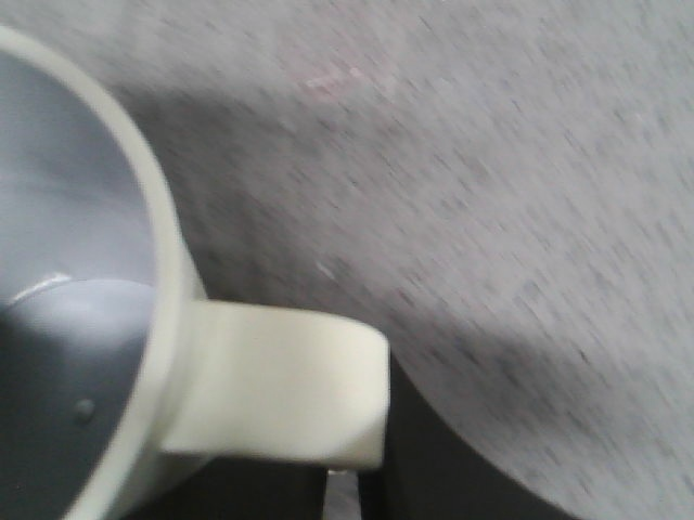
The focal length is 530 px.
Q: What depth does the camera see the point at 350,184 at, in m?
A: Estimated at 0.180m.
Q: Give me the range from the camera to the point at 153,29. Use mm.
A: It's about 199mm away.
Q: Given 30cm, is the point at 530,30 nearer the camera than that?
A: yes
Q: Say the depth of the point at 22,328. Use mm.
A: About 148mm from the camera.
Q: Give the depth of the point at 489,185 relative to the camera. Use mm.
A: 184mm from the camera.
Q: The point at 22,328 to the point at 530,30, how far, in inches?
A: I get 8.0in.
